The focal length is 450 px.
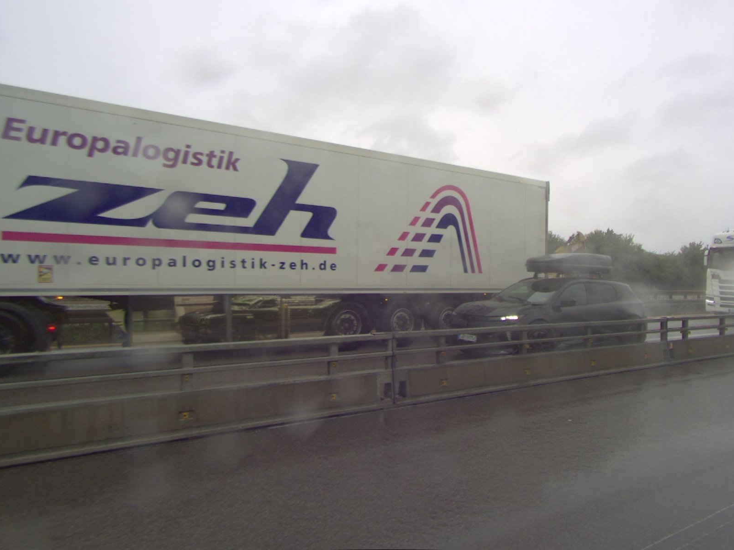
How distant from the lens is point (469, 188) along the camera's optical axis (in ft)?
34.8

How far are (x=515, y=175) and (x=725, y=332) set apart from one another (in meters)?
5.68

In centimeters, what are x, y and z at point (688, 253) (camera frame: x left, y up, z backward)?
(-5151, 340, -6974)

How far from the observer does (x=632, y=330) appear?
7.96 meters

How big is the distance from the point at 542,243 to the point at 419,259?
3.96 meters

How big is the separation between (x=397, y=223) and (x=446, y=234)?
1.29 meters

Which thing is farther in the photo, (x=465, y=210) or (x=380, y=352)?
(x=465, y=210)

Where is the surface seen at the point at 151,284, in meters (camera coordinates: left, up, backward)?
(3.49, -0.15, -7.52)

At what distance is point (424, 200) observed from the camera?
9.95 m

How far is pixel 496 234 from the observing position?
11050 mm

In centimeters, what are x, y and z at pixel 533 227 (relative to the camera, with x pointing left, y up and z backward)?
(-438, 120, -1163)

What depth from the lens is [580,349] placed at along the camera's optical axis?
23.0ft

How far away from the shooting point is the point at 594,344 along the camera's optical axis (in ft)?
23.8

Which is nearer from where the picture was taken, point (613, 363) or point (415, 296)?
point (613, 363)

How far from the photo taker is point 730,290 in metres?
19.5

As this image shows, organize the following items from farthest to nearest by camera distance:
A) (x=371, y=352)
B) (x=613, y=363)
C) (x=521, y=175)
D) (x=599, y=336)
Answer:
(x=521, y=175) → (x=599, y=336) → (x=613, y=363) → (x=371, y=352)

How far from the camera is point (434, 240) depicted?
10096 mm

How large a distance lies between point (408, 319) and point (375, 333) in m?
4.76

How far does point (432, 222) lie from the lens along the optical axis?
1006cm

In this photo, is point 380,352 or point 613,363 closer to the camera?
point 380,352

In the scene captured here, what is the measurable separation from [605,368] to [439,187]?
5050mm

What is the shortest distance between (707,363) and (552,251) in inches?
179

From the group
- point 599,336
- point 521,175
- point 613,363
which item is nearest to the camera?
point 613,363
